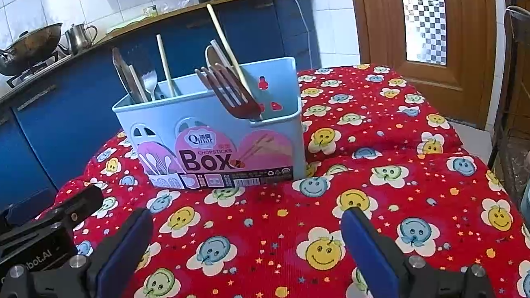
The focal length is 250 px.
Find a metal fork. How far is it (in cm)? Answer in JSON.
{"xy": [216, 77], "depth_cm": 17.9}
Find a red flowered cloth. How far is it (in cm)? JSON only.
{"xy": [246, 288], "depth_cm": 15.3}
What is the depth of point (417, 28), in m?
1.034
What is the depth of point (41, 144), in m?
0.567
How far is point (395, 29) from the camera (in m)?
1.122
